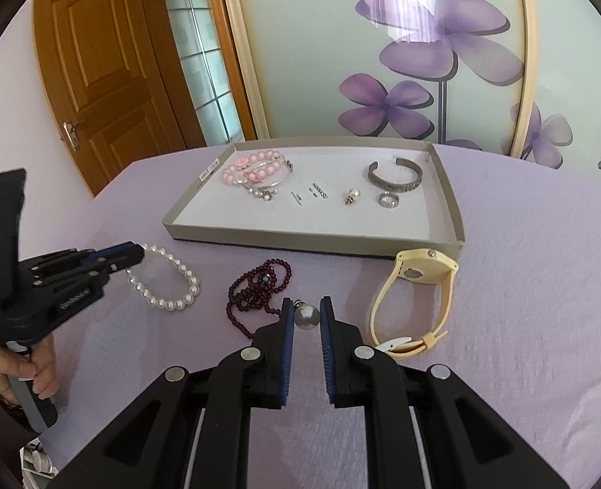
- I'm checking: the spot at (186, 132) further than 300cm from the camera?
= no
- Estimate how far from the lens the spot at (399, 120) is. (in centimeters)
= 61.0
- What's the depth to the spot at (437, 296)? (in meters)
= 0.168
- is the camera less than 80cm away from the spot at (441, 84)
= yes
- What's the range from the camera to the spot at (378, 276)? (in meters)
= 0.191
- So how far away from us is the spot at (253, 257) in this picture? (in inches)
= 8.9
